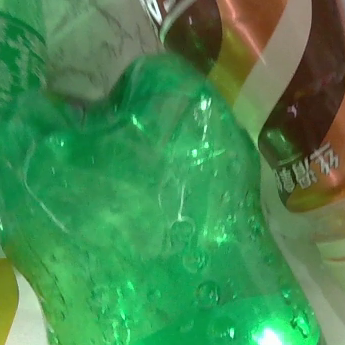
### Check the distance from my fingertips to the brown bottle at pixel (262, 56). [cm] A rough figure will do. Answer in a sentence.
The straight-line distance between the gripper tips and the brown bottle at pixel (262, 56) is 6 centimeters.

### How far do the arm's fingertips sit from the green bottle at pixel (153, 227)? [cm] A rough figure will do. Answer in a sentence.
The Euclidean distance from the gripper fingertips to the green bottle at pixel (153, 227) is 2 centimeters.

